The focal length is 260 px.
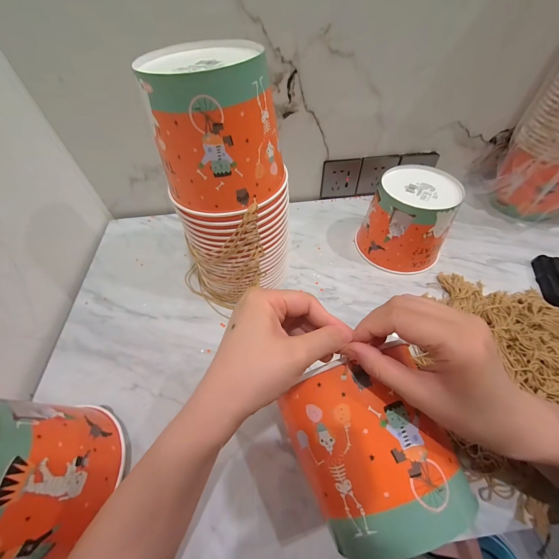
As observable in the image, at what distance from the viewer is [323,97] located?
0.475 metres

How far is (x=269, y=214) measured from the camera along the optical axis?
34.2 cm

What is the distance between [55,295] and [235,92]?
44.6 centimetres

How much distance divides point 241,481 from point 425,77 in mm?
700

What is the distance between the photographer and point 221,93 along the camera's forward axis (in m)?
0.233

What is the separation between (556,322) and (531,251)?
0.178 metres

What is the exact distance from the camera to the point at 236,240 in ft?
1.122

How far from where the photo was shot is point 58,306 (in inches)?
17.54

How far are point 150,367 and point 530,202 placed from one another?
2.551ft

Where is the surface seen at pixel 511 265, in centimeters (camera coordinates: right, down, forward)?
(44.6, -2.7, 49.7)

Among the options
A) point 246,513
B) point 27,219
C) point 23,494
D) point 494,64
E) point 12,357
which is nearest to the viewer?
point 23,494

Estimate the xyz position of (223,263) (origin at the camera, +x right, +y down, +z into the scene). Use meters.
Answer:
(-0.083, -0.023, 0.382)

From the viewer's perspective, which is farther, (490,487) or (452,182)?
(452,182)

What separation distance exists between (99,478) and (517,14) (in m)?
0.872

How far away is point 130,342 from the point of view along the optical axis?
41.8 cm

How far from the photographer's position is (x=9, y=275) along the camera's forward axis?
0.370 metres

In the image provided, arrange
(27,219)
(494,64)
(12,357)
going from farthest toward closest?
(494,64) > (27,219) > (12,357)

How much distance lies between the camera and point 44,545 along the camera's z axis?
0.233 meters

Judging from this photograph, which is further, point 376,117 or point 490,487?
point 376,117

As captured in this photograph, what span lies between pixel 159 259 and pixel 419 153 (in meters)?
0.606

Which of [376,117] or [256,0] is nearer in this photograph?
[256,0]

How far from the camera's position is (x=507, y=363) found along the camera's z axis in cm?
32.9

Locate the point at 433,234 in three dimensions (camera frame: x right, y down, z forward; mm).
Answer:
(253, -75, 427)
